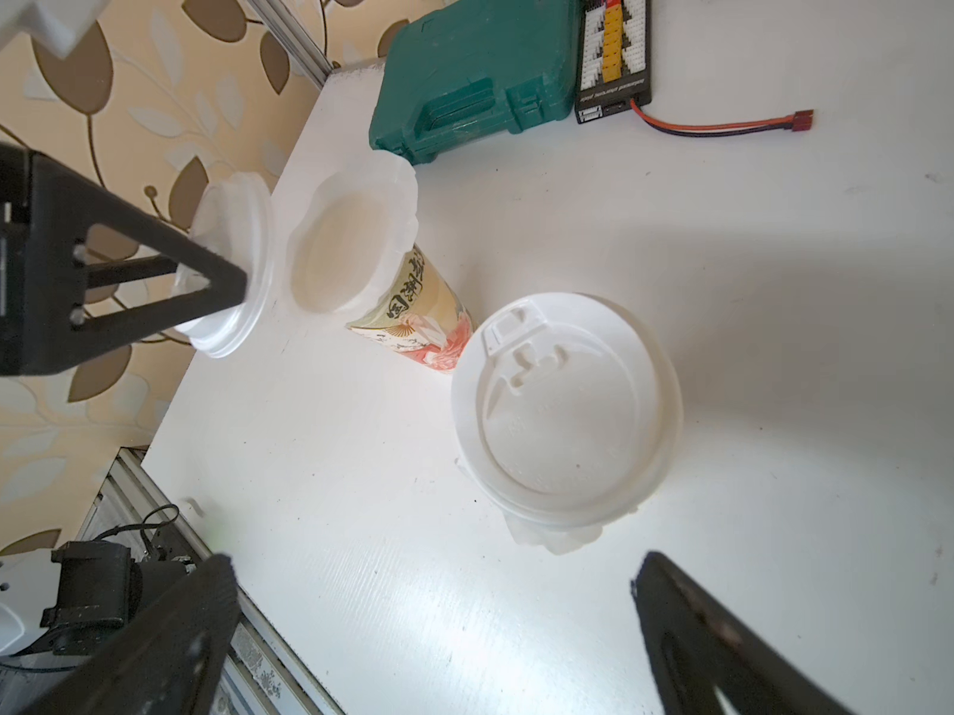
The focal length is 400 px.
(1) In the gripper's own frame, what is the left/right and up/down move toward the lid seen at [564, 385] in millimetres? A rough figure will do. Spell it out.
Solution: right by fifty-one millimetres, then up by seven millimetres
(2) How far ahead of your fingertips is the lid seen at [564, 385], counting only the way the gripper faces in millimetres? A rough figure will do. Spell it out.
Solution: seventy-one millimetres
